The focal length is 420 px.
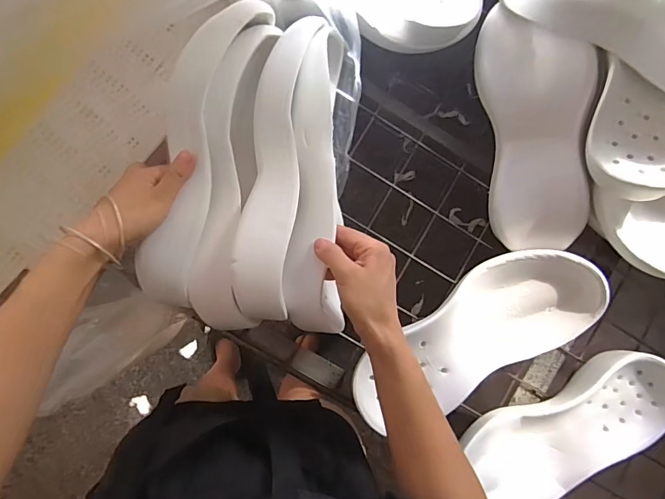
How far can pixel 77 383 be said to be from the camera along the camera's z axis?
441 mm

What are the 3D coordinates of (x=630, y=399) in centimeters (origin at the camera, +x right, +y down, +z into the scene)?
(37.4, 18.8, 52.3)

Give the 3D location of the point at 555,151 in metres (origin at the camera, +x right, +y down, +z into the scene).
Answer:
(0.249, -0.110, 0.465)

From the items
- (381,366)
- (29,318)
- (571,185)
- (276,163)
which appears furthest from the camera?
(571,185)

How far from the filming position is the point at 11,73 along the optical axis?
15.27 inches

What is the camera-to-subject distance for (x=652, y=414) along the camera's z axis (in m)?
0.514

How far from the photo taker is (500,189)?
49.8 centimetres

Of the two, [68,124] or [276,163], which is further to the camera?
[68,124]

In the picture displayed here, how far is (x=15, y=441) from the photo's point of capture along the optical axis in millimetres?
295

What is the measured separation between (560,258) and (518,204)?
3.06 inches

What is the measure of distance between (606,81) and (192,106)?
16.68 inches

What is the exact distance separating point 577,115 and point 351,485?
1.532 feet

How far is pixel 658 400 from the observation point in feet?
1.682

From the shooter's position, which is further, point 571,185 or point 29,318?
point 571,185

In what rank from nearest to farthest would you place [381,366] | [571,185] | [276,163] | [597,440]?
1. [381,366]
2. [276,163]
3. [571,185]
4. [597,440]

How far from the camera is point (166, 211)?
39.2cm

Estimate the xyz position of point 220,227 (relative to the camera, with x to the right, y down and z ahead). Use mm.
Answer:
(-109, -21, 412)

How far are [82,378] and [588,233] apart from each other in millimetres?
649

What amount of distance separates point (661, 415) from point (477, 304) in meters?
0.265

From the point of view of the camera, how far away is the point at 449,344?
501 mm

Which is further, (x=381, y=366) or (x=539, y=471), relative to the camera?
(x=539, y=471)

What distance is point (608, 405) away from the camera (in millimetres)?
523

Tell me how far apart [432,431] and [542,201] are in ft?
0.936
